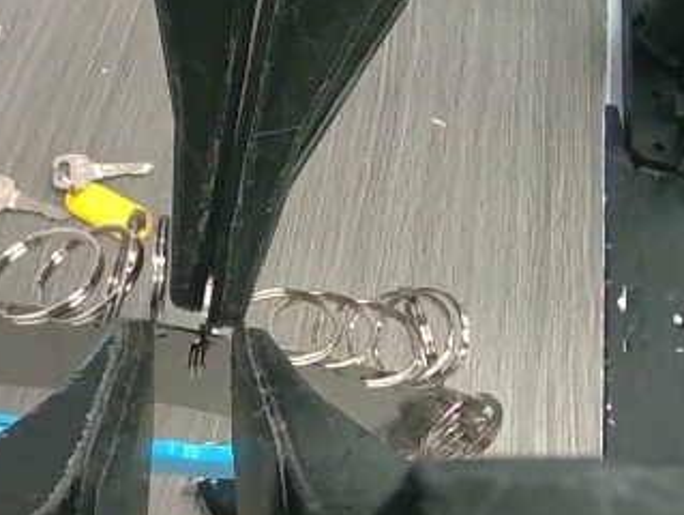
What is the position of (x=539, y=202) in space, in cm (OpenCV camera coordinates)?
(10.5, -3.0, 47.9)

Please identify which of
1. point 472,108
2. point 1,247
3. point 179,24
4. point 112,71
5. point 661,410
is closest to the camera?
point 179,24

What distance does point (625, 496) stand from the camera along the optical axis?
1.43 inches

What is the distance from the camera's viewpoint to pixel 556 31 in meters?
0.547

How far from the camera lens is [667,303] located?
18.18 inches

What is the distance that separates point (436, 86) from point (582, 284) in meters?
0.141

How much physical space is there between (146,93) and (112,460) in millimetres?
405

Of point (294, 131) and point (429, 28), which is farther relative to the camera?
point (429, 28)

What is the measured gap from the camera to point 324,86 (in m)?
0.123

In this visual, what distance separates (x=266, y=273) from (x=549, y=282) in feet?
0.481

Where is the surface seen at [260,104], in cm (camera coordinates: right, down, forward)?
(-1.2, -2.3, 12.4)

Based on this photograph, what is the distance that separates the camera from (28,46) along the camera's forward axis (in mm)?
464

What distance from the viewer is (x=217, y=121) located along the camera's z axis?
12.7cm

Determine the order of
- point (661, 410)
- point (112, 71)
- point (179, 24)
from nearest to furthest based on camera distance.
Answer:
1. point (179, 24)
2. point (661, 410)
3. point (112, 71)

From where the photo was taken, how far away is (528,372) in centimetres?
42.7

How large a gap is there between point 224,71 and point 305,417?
0.053 m

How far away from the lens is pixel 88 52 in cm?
47.0

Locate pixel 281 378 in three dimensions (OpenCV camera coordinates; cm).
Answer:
(-0.8, 1.6, 11.1)

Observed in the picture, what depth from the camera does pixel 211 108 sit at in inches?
4.95

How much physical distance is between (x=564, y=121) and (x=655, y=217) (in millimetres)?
74

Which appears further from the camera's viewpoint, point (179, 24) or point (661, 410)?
point (661, 410)

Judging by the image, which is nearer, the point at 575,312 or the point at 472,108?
the point at 575,312

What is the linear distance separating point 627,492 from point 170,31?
10.0 cm
